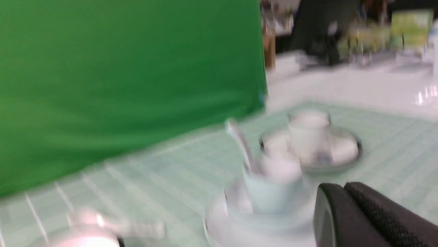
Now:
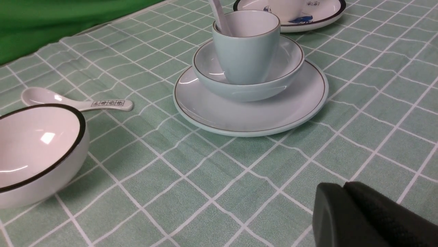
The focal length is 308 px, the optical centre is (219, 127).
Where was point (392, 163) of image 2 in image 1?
out of view
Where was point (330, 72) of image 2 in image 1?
hidden
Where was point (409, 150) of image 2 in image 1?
out of view
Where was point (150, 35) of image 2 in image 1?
[185, 162]
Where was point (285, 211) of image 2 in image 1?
out of view
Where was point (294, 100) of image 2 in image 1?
hidden
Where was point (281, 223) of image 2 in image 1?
out of view
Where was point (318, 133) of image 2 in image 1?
out of view
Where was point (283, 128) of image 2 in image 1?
out of view
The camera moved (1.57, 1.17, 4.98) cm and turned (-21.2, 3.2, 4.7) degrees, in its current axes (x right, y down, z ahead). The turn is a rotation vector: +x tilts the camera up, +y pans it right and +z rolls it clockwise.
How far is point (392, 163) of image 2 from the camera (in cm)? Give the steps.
Match in image 1: out of view, so can't triangulate
Depth by eye: about 28.7 cm
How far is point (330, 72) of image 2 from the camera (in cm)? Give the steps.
Match in image 1: hidden, so can't triangulate
Depth by eye: about 41.1 cm
